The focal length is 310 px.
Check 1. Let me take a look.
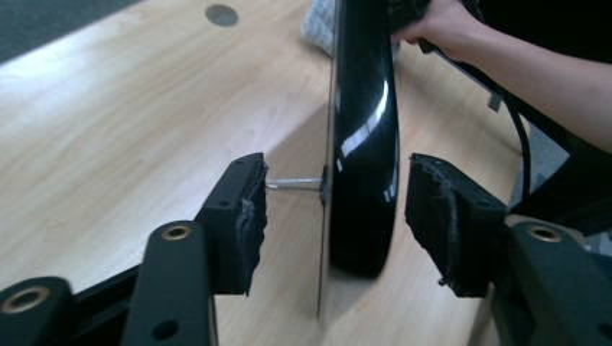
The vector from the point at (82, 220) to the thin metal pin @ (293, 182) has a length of 21.7 cm.
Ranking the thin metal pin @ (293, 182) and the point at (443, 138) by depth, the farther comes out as the point at (443, 138).
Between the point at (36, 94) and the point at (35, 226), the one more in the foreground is the point at (35, 226).
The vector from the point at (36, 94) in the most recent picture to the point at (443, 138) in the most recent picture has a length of 53.0 cm.
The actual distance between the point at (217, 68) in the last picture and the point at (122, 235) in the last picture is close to 24.4 cm.
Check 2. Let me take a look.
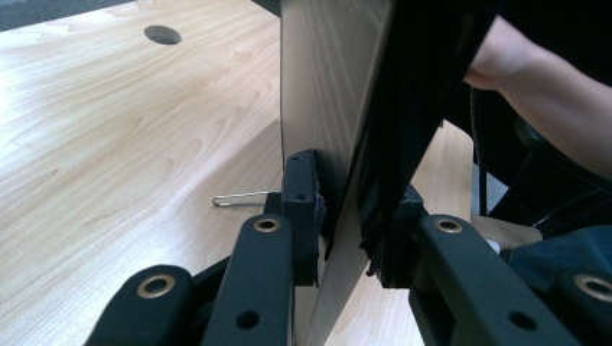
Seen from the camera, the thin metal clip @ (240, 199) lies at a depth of 32.2 cm.
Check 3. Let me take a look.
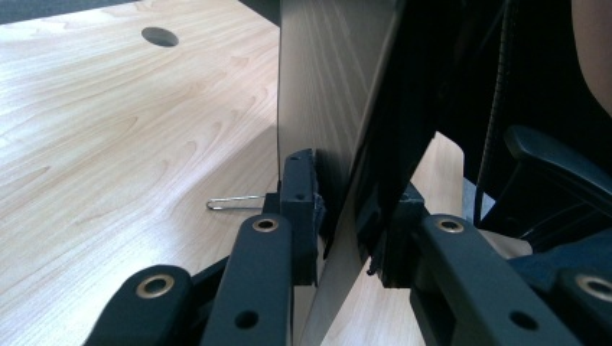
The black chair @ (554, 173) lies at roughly 45.0 cm from the camera.
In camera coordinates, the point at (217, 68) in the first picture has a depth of 42.4 cm.
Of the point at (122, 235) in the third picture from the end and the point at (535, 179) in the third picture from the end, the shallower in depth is the point at (122, 235) in the third picture from the end.
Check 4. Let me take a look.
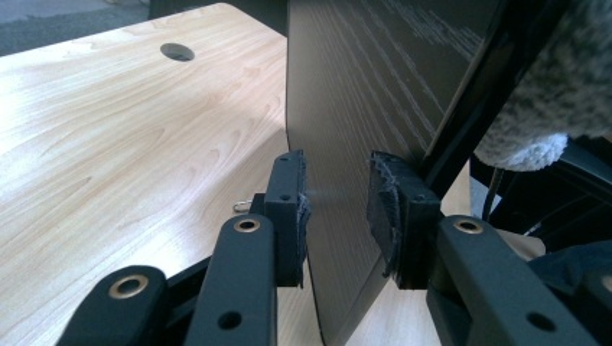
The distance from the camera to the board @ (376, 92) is 12.8 cm.
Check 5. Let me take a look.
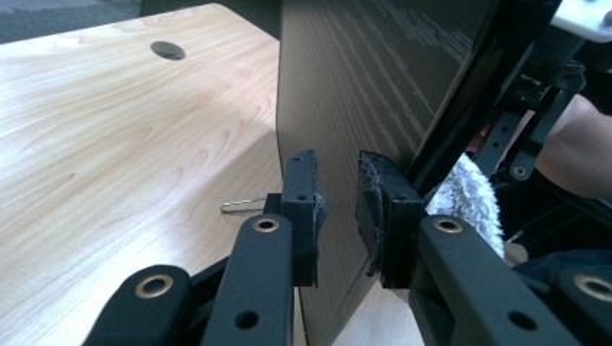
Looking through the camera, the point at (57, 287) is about 22.2 cm away.
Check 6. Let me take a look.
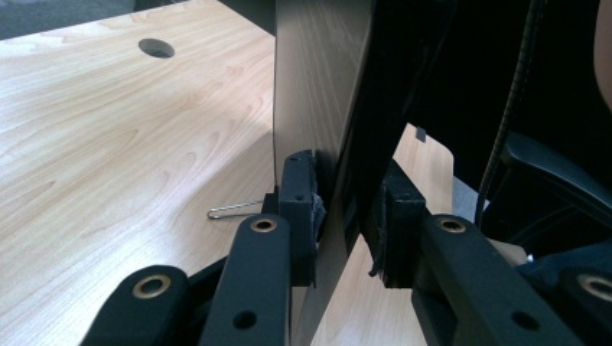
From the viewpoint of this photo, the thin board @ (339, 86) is 8.0 cm away.
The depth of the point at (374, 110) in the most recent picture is 6.9 cm.
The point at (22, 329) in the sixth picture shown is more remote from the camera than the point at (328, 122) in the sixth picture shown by 11.4 cm.
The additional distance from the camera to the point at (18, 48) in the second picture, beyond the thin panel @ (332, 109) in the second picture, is 25.5 cm.
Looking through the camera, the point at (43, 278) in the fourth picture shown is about 22.5 cm away.
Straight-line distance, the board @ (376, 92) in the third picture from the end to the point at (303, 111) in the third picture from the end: 18.8 cm.
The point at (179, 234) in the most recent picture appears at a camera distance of 29.1 cm.
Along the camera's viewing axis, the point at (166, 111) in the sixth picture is 38.4 cm out.
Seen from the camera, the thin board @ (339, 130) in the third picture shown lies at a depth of 8.0 cm.
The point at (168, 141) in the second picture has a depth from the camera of 33.5 cm.
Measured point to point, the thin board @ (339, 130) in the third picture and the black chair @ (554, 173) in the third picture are 51.1 cm apart.
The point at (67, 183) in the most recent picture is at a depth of 27.7 cm.
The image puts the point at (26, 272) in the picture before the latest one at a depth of 22.0 cm.
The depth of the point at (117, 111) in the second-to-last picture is 35.1 cm.
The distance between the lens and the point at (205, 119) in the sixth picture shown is 40.4 cm.
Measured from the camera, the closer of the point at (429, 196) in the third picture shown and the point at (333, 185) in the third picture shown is the point at (333, 185) in the third picture shown.
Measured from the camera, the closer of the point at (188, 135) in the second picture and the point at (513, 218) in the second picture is the point at (188, 135) in the second picture.
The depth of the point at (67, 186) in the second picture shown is 26.6 cm.
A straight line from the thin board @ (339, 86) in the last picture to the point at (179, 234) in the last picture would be 25.8 cm long.
